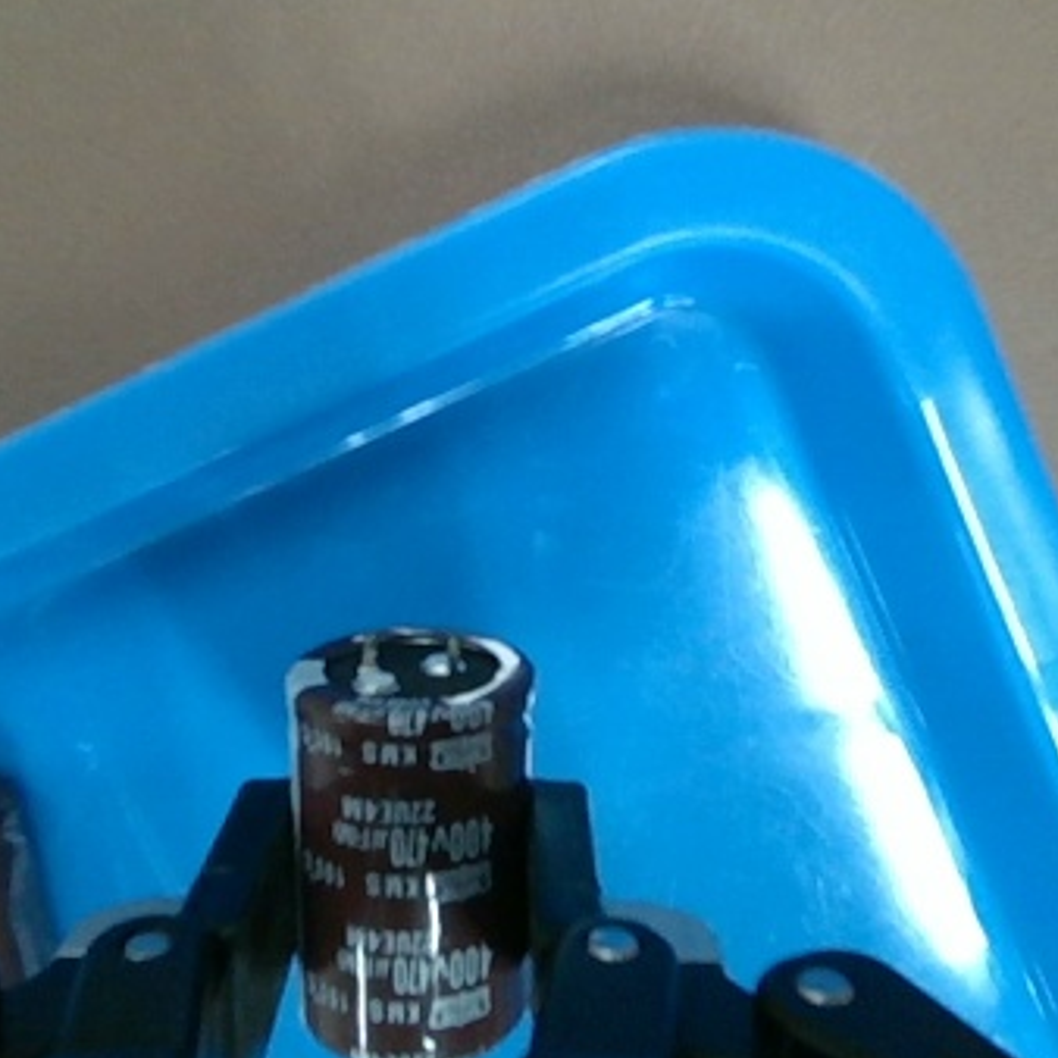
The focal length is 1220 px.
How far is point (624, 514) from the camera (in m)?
0.186
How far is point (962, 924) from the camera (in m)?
0.199
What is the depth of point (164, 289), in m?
0.185
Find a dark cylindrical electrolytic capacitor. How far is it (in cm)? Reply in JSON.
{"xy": [408, 718], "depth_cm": 13.4}
